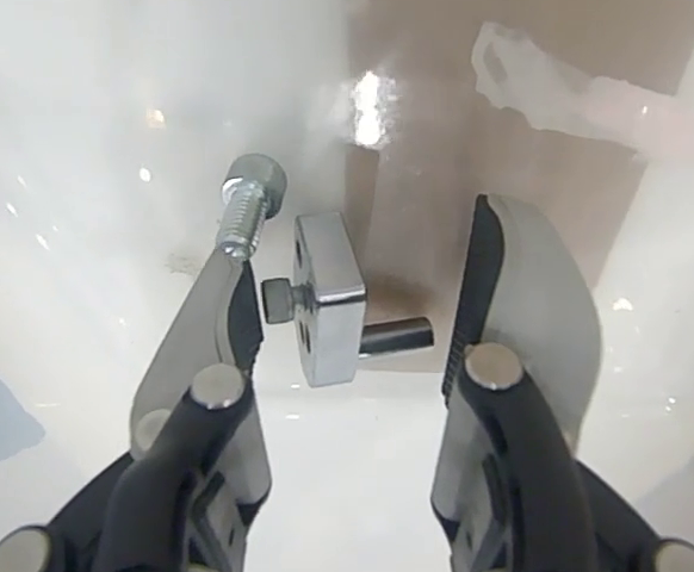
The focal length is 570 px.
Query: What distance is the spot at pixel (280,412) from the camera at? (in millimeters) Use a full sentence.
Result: The camera is separated from the spot at pixel (280,412) by 202 mm.
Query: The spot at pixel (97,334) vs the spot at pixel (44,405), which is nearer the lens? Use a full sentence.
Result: Between the spot at pixel (97,334) and the spot at pixel (44,405), the one more in the foreground is the spot at pixel (97,334).
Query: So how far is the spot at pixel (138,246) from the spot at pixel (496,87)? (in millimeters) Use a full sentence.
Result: A straight line from the spot at pixel (138,246) to the spot at pixel (496,87) would be 89 mm long.
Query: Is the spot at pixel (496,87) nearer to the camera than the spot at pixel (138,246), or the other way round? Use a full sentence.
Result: Between the spot at pixel (138,246) and the spot at pixel (496,87), the lens is nearest to the spot at pixel (496,87).
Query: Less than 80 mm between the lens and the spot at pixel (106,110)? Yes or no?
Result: No.
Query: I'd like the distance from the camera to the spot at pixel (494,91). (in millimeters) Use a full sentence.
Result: The scene depth at the spot at pixel (494,91) is 101 mm.
